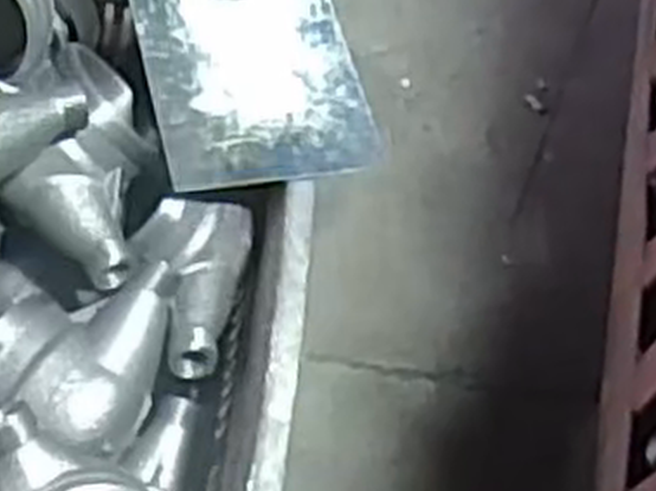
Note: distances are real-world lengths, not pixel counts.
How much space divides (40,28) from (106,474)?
245 mm

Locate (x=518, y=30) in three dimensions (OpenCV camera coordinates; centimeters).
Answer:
(19.2, -21.8, 130.5)

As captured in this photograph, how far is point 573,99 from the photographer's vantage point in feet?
4.14

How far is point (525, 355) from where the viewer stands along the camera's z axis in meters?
1.06

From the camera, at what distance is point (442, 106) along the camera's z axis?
121.7cm

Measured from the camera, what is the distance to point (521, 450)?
1003mm

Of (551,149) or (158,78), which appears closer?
(158,78)

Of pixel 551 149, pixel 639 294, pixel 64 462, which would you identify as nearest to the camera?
pixel 64 462

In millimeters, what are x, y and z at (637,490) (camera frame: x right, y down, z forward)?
(186, 147, 804)

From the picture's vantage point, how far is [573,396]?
3.386 ft

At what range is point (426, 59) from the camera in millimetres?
1244

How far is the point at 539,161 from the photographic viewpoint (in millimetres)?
1207

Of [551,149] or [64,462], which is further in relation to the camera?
[551,149]

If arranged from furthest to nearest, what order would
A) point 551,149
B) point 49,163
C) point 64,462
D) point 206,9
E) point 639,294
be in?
point 551,149
point 639,294
point 206,9
point 49,163
point 64,462

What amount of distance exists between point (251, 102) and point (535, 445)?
1.306 ft

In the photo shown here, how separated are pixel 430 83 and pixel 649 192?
0.32m

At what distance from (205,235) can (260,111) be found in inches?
3.16

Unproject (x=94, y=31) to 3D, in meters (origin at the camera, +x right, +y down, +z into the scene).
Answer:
(-0.164, -0.150, 0.888)

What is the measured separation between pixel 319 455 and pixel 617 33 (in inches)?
23.73

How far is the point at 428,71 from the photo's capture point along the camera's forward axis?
1.24 metres

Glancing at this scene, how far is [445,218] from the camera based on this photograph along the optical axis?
44.84 inches

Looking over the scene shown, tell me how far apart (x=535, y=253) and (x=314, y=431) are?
0.27 m

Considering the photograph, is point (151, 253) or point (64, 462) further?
point (151, 253)
